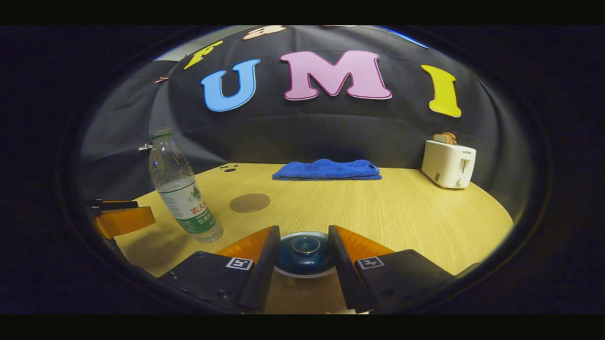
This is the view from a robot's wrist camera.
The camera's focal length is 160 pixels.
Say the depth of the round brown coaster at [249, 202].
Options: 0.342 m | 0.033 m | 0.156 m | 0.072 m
0.342 m
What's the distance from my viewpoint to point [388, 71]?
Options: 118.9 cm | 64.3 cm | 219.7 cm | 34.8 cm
34.8 cm
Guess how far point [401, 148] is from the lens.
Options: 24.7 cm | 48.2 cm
48.2 cm
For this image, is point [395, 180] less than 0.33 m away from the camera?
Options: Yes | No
No
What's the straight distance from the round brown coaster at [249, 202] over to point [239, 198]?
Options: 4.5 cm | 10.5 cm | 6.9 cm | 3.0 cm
4.5 cm
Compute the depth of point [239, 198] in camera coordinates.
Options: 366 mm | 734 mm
366 mm
